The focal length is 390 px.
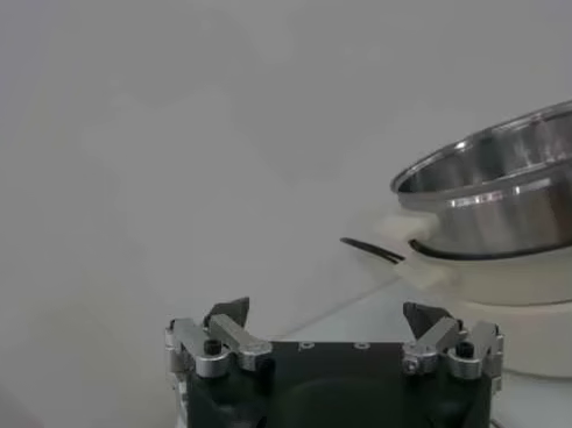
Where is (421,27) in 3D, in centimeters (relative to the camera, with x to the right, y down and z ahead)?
(22.8, -31.3, 63.6)

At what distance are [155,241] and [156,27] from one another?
333 millimetres

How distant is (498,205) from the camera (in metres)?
0.326

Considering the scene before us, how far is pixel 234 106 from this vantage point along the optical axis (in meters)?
0.624

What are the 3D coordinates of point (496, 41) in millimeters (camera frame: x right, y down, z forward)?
(374, -306, 662)

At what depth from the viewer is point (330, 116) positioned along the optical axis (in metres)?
0.640

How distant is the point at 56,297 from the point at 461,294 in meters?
0.614

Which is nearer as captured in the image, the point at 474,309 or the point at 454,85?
the point at 474,309

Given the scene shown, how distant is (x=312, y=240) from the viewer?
0.676 m

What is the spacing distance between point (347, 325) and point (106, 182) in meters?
0.466

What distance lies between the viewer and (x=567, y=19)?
68.5 cm

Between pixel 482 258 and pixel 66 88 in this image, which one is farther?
pixel 66 88

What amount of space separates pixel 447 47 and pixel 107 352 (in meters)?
0.782

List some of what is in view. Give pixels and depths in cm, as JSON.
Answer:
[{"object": "steamer", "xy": [550, 175], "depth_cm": 30.0}]

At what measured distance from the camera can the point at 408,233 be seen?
0.392 m

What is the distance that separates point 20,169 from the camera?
1.991 feet

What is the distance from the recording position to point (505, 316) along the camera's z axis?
1.201ft

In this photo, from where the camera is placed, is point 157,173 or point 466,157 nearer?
point 466,157
